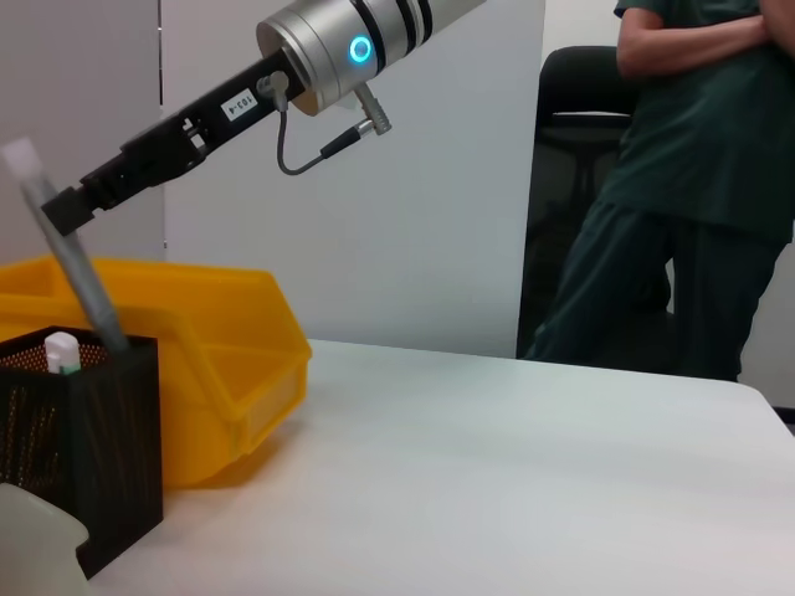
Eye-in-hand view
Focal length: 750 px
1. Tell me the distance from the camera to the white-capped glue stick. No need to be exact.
0.36 m
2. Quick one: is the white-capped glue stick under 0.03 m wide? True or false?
true
